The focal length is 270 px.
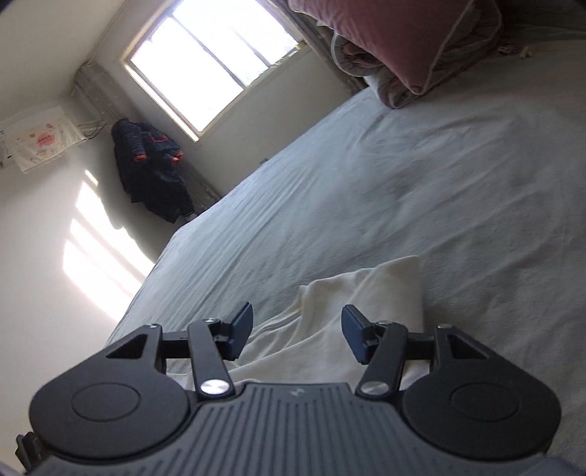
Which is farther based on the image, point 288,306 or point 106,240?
point 106,240

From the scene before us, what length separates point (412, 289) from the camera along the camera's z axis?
7.06 inches

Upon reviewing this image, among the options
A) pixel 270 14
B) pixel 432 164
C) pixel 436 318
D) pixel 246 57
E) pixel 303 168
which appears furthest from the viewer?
pixel 246 57

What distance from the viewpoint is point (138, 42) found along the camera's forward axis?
181.7 centimetres

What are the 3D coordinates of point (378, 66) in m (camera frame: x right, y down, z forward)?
(0.212, -0.453, 0.567)

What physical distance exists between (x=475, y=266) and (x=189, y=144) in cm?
266.2

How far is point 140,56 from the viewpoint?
192.7 cm

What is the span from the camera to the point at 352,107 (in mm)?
954

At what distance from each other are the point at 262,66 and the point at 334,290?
241.4cm

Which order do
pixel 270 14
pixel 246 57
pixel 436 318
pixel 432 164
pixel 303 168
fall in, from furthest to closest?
pixel 246 57 → pixel 270 14 → pixel 303 168 → pixel 432 164 → pixel 436 318

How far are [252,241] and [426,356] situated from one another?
1.716 feet

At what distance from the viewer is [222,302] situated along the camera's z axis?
1.531 ft

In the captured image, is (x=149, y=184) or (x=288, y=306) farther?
(x=149, y=184)

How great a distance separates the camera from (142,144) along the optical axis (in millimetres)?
2065

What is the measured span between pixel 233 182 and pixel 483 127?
248.2 centimetres

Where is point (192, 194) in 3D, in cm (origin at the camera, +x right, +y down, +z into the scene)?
(-99.5, -47.4, 248.4)

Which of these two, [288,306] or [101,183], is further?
[101,183]

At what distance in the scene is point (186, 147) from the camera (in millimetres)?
2388

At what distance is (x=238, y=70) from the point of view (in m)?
2.059

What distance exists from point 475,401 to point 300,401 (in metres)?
0.040

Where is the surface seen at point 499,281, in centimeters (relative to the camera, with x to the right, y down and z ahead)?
(14.7, 2.8, 15.5)

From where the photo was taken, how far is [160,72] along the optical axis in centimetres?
203.9

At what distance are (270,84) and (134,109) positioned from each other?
55.30 inches
